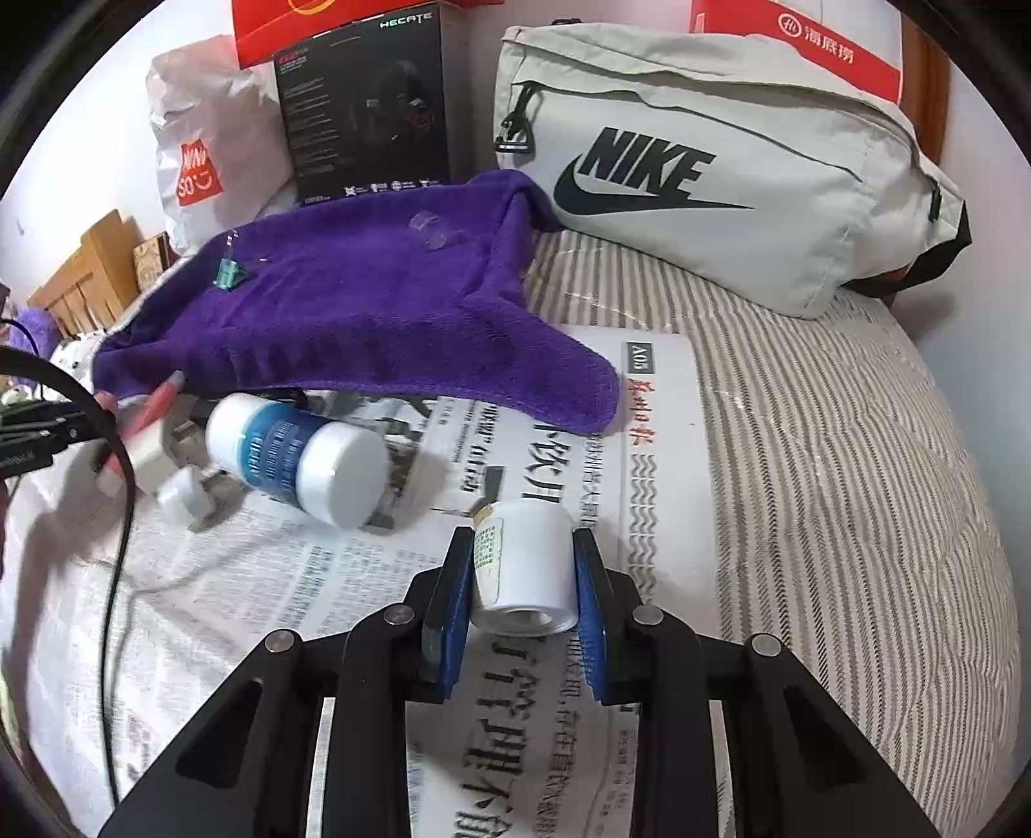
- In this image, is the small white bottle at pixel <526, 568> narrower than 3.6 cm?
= Yep
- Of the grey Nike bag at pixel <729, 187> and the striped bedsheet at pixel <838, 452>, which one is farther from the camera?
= grey Nike bag
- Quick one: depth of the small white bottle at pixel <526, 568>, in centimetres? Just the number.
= 9.4
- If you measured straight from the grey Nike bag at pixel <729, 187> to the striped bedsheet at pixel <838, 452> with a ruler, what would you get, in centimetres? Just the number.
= 16.9
